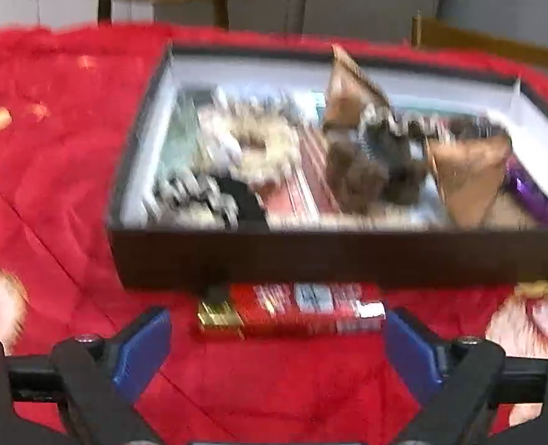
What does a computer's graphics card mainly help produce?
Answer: Images on the screen
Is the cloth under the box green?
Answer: No, the cloth is red.
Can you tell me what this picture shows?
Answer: A gripper reaches toward a shiny red item lying on a red cloth, in front of an open dark-sided box filled with assorted bits such as scrunchies and hair accessories.
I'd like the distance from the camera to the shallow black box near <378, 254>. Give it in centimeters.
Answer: ~20.2 centimetres
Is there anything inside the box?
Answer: Yes, assorted small items.
